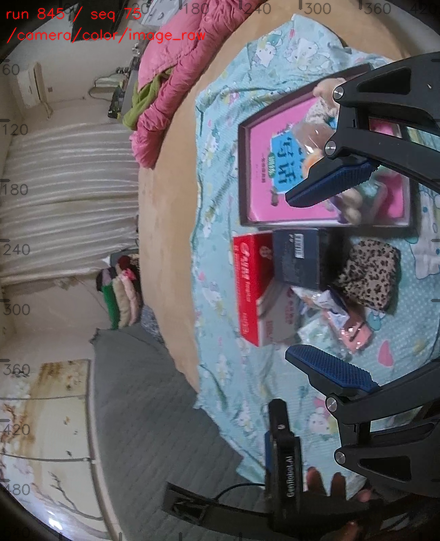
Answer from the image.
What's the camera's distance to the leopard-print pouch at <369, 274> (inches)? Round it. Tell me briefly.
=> The leopard-print pouch at <369, 274> lies at roughly 8 in from the camera.
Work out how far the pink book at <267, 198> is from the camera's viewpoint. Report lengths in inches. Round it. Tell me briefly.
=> In this image, the depth of the pink book at <267, 198> is roughly 14 in.
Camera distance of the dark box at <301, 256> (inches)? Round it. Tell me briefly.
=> Along the camera's viewing axis, the dark box at <301, 256> is 10 in out.
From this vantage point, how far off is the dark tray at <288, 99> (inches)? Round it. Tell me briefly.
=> The distance from the camera to the dark tray at <288, 99> is 10 in.
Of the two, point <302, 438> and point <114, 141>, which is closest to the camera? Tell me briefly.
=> Of point <302, 438> and point <114, 141>, the one in front from the camera's view is point <302, 438>.
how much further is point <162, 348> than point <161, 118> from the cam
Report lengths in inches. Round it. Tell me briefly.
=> The depth gap between point <161, 118> and the farther point <162, 348> is 23 in.
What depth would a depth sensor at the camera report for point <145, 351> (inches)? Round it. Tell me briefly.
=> From where the picture was taken, point <145, 351> is about 52 in away.
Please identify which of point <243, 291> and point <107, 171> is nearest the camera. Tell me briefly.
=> Of the two, point <243, 291> and point <107, 171>, the one nearest the camera is point <243, 291>.
